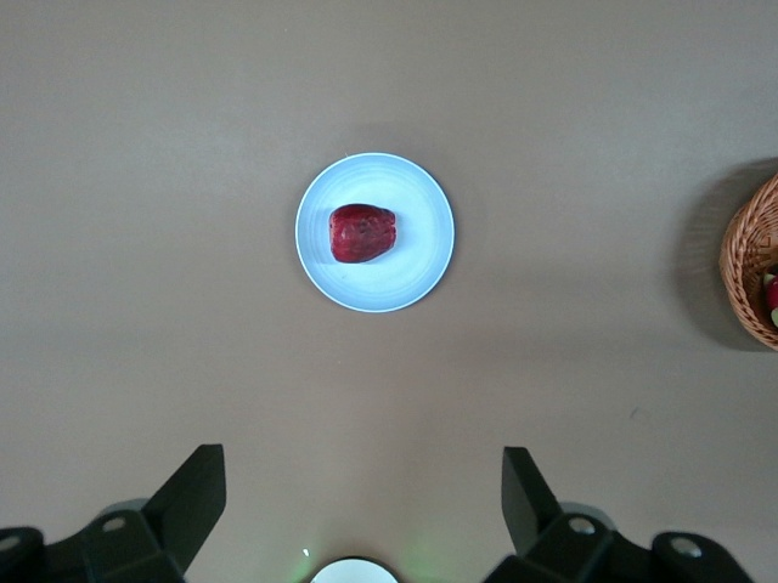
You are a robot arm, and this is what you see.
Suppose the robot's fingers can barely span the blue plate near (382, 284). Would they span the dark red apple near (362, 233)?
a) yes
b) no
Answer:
a
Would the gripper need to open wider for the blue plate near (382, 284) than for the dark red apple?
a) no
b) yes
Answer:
b
